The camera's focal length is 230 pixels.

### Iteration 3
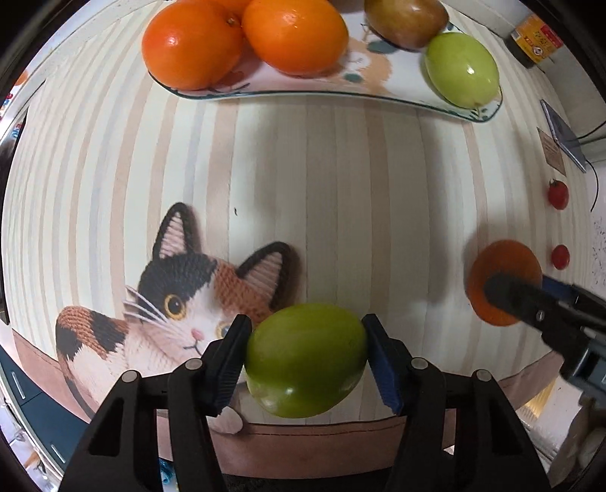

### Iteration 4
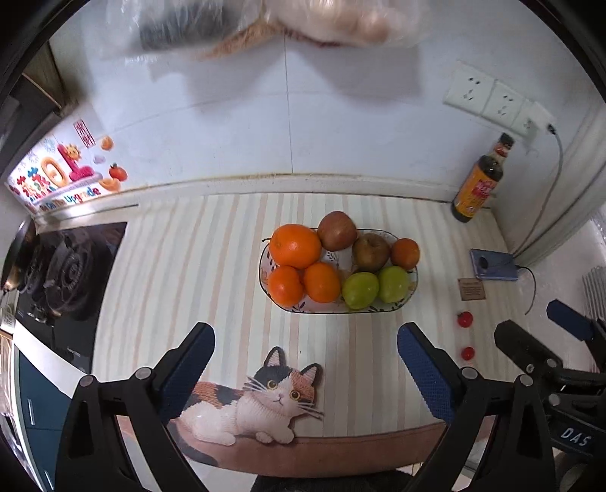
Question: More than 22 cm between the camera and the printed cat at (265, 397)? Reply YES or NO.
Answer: YES

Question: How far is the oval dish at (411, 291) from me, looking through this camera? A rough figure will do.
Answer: 36 cm

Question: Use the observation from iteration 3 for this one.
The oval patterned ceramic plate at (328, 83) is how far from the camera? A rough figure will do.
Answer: 11 cm

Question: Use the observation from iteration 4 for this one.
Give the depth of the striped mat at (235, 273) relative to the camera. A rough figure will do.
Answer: 41 cm

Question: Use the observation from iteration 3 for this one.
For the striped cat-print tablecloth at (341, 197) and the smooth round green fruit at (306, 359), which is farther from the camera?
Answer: the striped cat-print tablecloth

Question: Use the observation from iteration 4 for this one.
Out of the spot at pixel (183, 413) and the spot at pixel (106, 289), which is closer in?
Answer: the spot at pixel (183, 413)

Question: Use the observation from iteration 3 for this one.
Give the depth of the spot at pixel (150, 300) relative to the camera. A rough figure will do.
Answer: 13 cm

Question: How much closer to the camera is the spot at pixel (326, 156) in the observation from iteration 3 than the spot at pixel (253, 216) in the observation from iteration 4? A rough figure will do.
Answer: 35 cm

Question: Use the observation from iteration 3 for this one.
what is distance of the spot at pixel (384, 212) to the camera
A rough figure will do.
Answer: 13 cm

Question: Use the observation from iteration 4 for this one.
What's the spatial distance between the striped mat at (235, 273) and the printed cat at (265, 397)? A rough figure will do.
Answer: 23 cm

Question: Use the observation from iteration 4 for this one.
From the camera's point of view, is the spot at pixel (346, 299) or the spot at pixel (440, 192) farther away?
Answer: the spot at pixel (440, 192)

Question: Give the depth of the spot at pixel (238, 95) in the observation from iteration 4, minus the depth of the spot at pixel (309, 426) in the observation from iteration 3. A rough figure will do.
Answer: 17 cm

